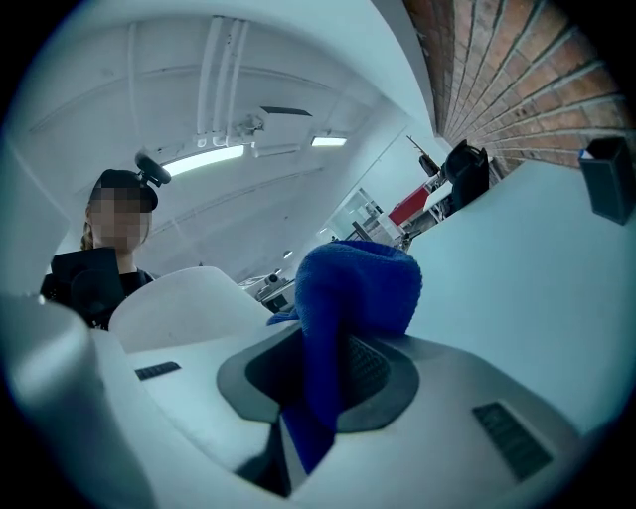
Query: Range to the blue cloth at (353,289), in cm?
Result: From where the picture was taken, the blue cloth at (353,289) is about 9.0 centimetres away.
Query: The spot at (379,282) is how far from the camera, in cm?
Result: The z-distance from the camera to the spot at (379,282) is 8.3 centimetres.
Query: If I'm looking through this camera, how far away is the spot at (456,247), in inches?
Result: The depth of the spot at (456,247) is 18.8 inches.
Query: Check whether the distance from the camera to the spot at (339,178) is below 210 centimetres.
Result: no
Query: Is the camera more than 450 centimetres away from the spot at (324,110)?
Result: no
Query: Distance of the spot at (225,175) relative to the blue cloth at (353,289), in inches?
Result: The distance of the blue cloth at (353,289) from the spot at (225,175) is about 131.1 inches.
